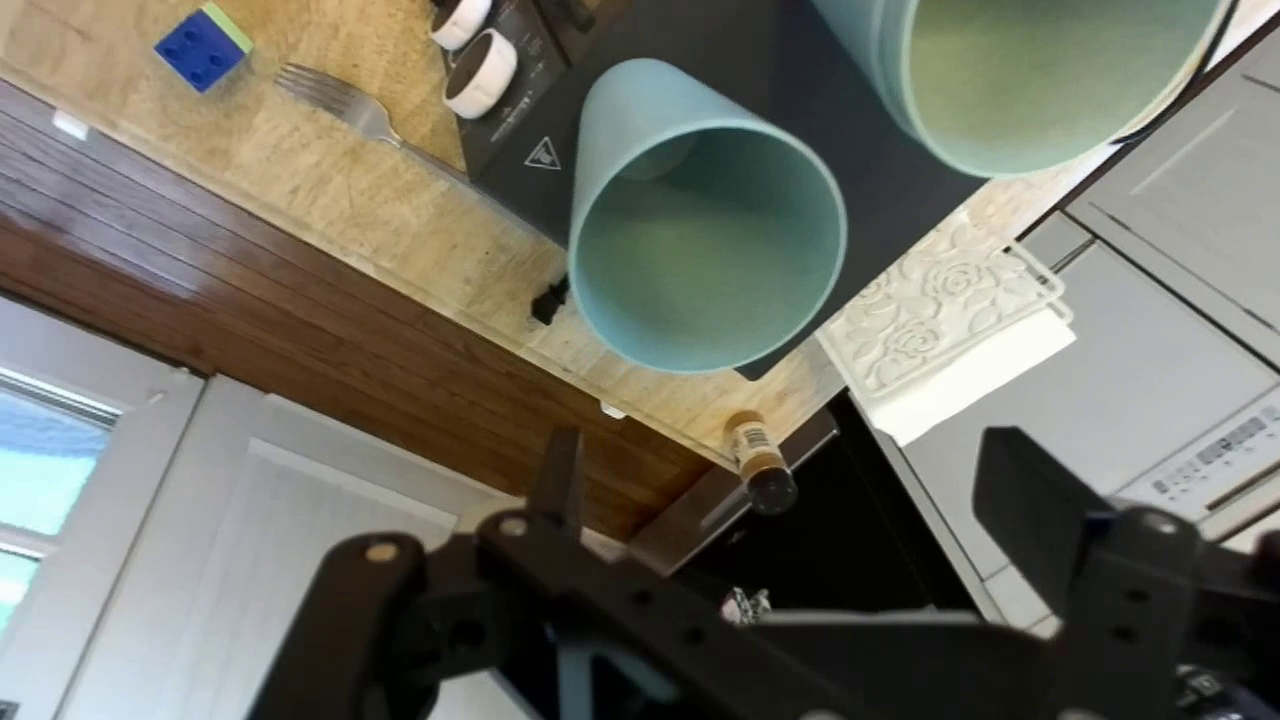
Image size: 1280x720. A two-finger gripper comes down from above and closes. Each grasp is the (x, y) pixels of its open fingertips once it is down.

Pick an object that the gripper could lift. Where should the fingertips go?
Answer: [[281, 97], [324, 58]]

